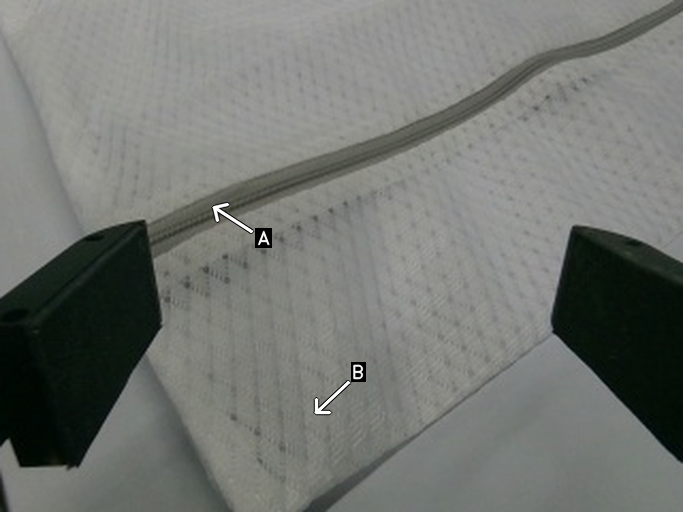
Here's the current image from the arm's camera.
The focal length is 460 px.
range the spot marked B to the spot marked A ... 7.8 centimeters
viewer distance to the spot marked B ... 12.7 centimeters
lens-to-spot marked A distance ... 16.0 centimeters
